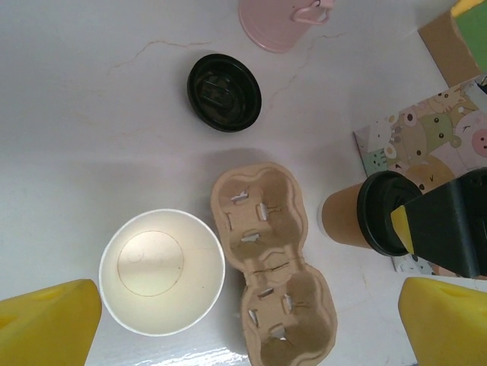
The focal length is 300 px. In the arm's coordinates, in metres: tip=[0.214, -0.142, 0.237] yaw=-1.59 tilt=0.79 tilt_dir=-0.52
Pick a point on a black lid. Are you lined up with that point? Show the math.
Black lid: at (224, 91)
Where the gripper would land if lowered vertically: (151, 265)
Error right in the image ~ 0.070 m
Error up in the image ~ 0.192 m
Image right, in the arm's axes = (cos(yaw), sin(yaw)) = (cos(-1.59), sin(-1.59)) = (-0.019, -1.000)
Image up, in the arm's axes = (-sin(yaw), cos(yaw)) = (1.000, -0.019)
Move = error right * image right + error up * image up = 0.070 * (-0.019, -1.000) + 0.192 * (1.000, -0.019) = (0.191, -0.074) m
Target = tip + move = (0.214, -0.142) + (0.191, -0.074) = (0.405, -0.216) m
Length of the move = sqrt(0.191**2 + (-0.074)**2) = 0.205 m
Lined up (within 0.02 m)? 0.205 >= 0.02, so no
